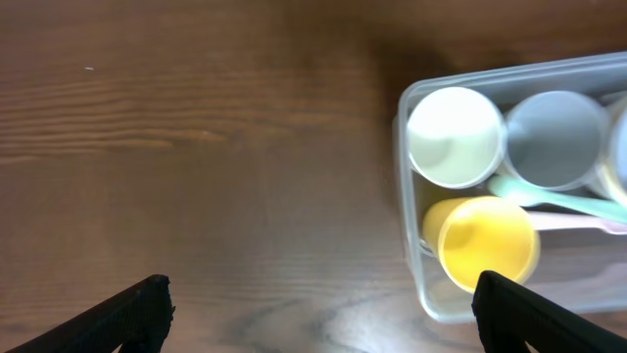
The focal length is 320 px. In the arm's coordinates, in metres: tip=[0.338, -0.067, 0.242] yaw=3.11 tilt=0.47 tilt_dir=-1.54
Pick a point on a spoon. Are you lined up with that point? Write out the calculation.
Spoon: pixel (578, 204)
Spot straight below the gripper: (321, 211)
Offset right in the picture ≈ 0.257 m
Offset up in the picture ≈ 0.013 m
Picture right, in the arm's axes = (cos(yaw), sin(yaw)) = (cos(3.11), sin(3.11)) = (-1.000, 0.032)
Picture up, in the arm's axes = (-sin(yaw), cos(yaw)) = (-0.032, -1.000)
Move = offset right × picture right + offset up × picture up = 0.257 × (-1.000, 0.032) + 0.013 × (-0.032, -1.000) = (-0.257, -0.005) m
Target = tip + move = (0.338, -0.067) + (-0.257, -0.005) = (0.081, -0.072) m
Distance to move = √((-0.257)² + (-0.005)²) = 0.257 m
Lined up (within 0.02 m)? 0.257 ≥ 0.02, so no
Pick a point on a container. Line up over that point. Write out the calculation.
Container: pixel (578, 278)
Spot straight below the gripper: (321, 211)
Offset right in the picture ≈ 0.270 m
Offset up in the picture ≈ -0.066 m
Picture right, in the arm's axes = (cos(yaw), sin(yaw)) = (cos(3.11), sin(3.11)) = (-1.000, 0.032)
Picture up, in the arm's axes = (-sin(yaw), cos(yaw)) = (-0.032, -1.000)
Move = offset right × picture right + offset up × picture up = 0.270 × (-1.000, 0.032) + (-0.066) × (-0.032, -1.000) = (-0.268, 0.075) m
Target = tip + move = (0.338, -0.067) + (-0.268, 0.075) = (0.070, 0.008) m
Distance to move = √((-0.268)² + 0.075²) = 0.278 m
Lined up before the move (within 0.02 m)? 0.278 ≥ 0.02, so no
